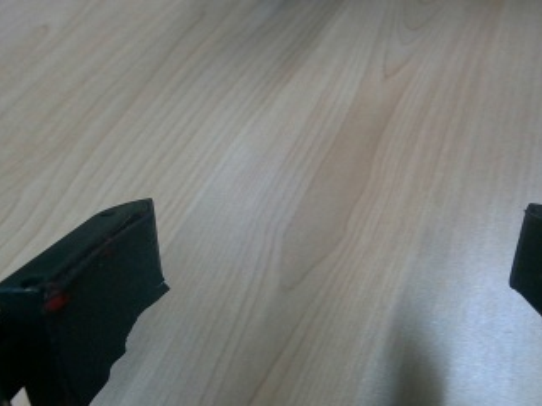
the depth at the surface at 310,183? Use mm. That's 164 millimetres.
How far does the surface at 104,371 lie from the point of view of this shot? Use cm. Approximately 6.3 centimetres.
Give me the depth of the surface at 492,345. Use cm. The depth is 11.9 centimetres.
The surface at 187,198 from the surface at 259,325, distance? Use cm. Close to 6.6 centimetres.
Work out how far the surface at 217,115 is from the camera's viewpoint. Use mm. Somewhere near 193 millimetres.
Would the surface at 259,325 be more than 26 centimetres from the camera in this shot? no
